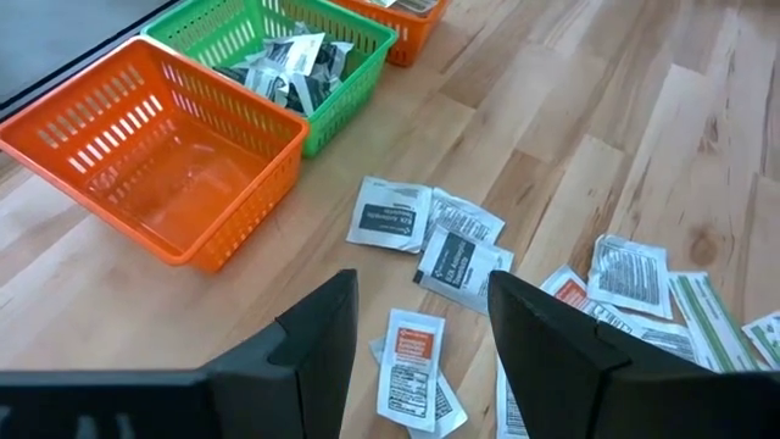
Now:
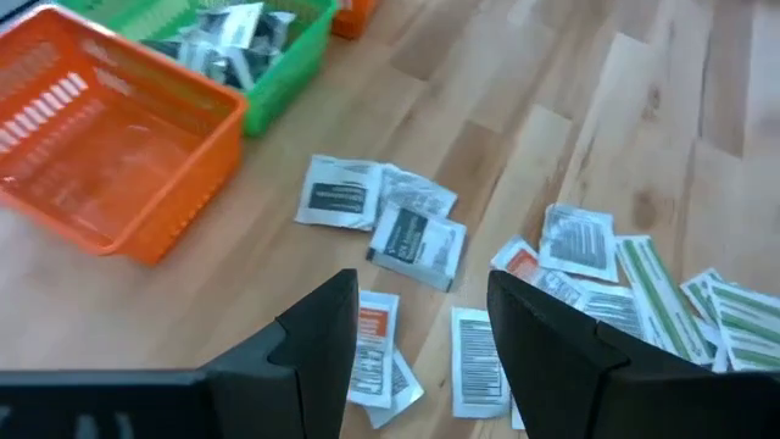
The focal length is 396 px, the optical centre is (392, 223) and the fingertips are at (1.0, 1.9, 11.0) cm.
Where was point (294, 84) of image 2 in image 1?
[350, 110]
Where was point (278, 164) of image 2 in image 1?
[331, 184]
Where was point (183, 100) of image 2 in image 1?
[248, 122]
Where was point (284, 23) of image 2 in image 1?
[343, 52]
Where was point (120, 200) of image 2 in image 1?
[187, 213]
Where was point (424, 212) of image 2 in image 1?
[471, 238]
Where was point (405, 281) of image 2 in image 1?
[451, 305]
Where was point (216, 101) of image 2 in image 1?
[278, 124]
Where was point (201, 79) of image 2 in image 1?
[267, 104]
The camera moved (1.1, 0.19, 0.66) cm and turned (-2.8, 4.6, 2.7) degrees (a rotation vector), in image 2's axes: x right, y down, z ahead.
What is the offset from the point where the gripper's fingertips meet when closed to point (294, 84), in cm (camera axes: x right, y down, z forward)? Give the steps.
Same point in image 1: (350, 110)
Lens distortion: small
With the camera's turn undone = (350, 110) rotated by (2.8, -4.6, -2.7) degrees = (311, 90)
Shift in x = 311 - 294 = 17 px
Pixels from centre = 311 - 392 = -81 px
Depth = (focal length * move right - pixels from centre * move ahead) / shift = (396 * 1.1 - (-81) * 0.66) / 17 = (435.6 - (-53.46)) / 17 = 489.06 / 17 = 28.8 cm
Right of the camera = (x - centre x) * depth / focal length = (294 - 392) * 28.8 / 396 = -7.1 cm
Down from the camera = (y - centre y) * depth / focal length = (84 - 223) * 28.8 / 396 = -10.1 cm
Offset = (right, down, depth) - fingertips = (-7.1, -10.1, 28.8) - (1.0, 1.9, 11.0) = (-8.1, -12.0, 17.8) cm
Is that point where the fingertips would close? no
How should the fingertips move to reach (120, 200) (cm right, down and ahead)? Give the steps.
Same point in image 1: (187, 213)
Lens distortion: small
With the camera's turn undone = (187, 213) rotated by (2.8, -4.6, -2.7) degrees = (144, 204)
Shift in x = 144 - 120 = 24 px
Pixels from centre = 144 - 392 = -248 px
Depth = (focal length * move right - pixels from centre * move ahead) / shift = (396 * 1.1 - (-248) * 0.66) / 24 = (435.6 - (-163.68)) / 24 = 599.28 / 24 = 25.0 cm
Right of the camera ≈ -17.4 cm
Down from the camera ≈ -1.5 cm
Offset = (right, down, depth) - fingertips = (-17.4, -1.5, 25.0) - (1.0, 1.9, 11.0) = (-18.4, -3.4, 14.0) cm
Is that point where the fingertips would close? no
